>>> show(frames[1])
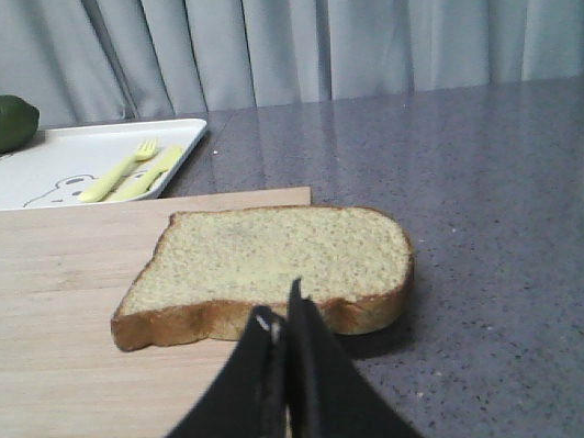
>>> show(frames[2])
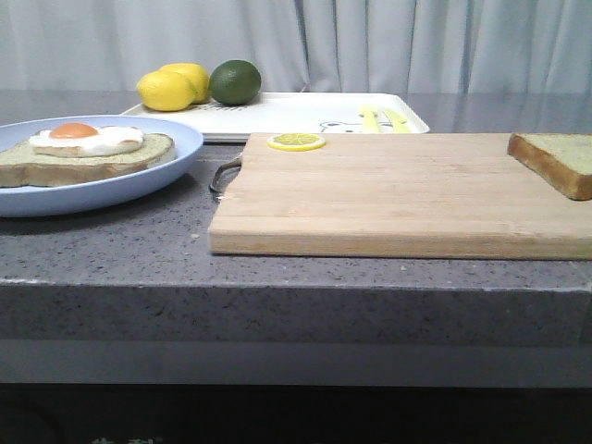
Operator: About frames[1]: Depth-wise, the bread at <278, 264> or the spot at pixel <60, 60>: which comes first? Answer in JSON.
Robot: {"answer": "bread at <278, 264>"}
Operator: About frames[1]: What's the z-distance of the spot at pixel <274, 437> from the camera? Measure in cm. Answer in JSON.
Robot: {"answer_cm": 7.4}
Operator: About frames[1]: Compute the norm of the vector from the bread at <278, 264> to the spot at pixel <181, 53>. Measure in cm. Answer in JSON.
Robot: {"answer_cm": 54.3}
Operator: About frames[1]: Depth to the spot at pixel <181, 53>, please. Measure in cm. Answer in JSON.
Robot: {"answer_cm": 73.3}
